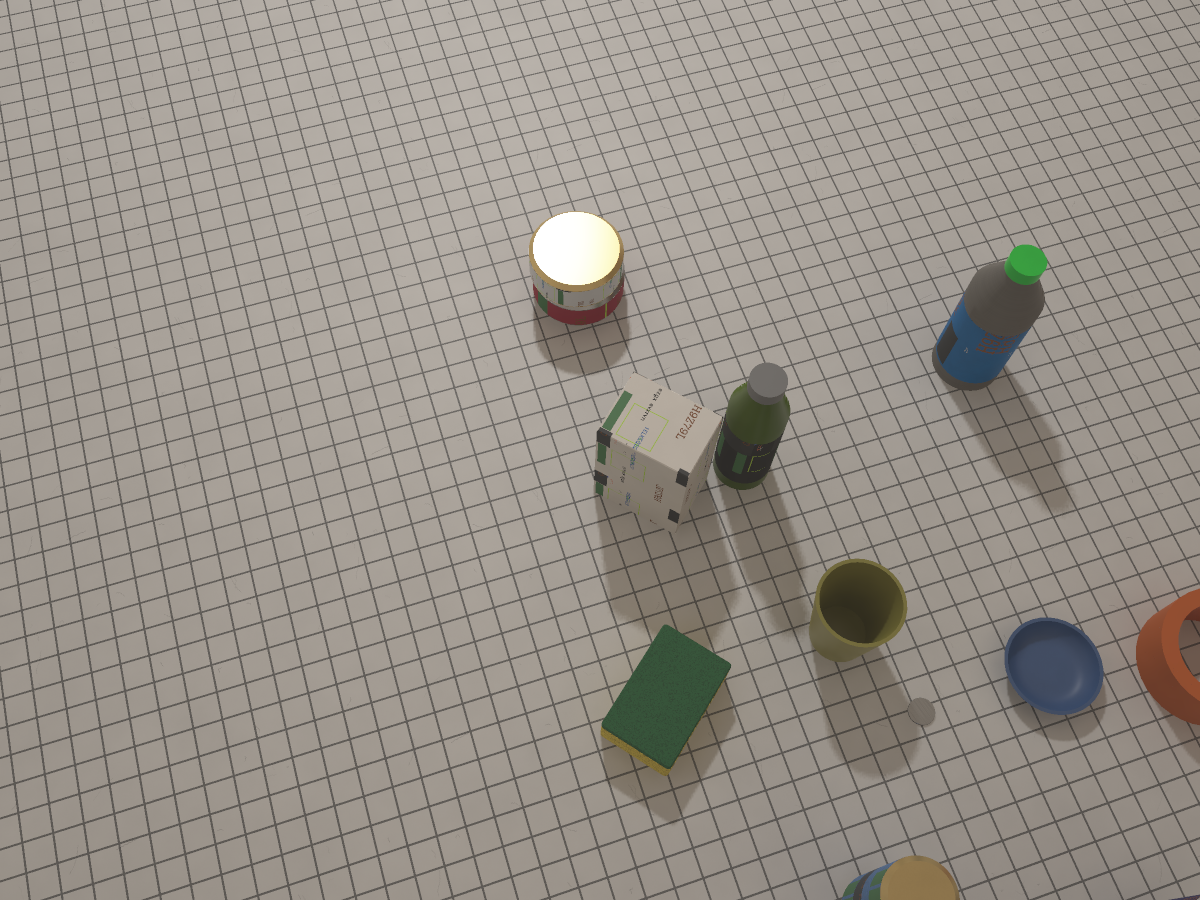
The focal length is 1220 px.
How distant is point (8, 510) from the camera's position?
3.414 ft

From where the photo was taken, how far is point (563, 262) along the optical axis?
1075mm

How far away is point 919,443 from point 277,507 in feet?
1.862

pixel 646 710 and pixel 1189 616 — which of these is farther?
pixel 1189 616

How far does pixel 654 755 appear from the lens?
3.057ft

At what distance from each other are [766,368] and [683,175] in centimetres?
34.3

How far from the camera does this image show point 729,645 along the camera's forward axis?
39.71 inches

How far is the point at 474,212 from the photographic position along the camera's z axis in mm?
1179

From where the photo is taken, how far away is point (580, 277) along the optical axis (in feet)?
3.509

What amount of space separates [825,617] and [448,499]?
13.23 inches

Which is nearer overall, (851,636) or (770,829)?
(770,829)

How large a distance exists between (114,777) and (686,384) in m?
0.578

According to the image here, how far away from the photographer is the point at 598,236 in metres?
1.088

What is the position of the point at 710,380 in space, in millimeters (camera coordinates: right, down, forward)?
(101, -63, 1110)

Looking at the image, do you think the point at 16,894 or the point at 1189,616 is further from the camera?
the point at 1189,616

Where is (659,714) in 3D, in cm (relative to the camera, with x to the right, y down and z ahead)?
(4.6, 20.5, 94.5)

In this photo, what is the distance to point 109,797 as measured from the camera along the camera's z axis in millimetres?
946
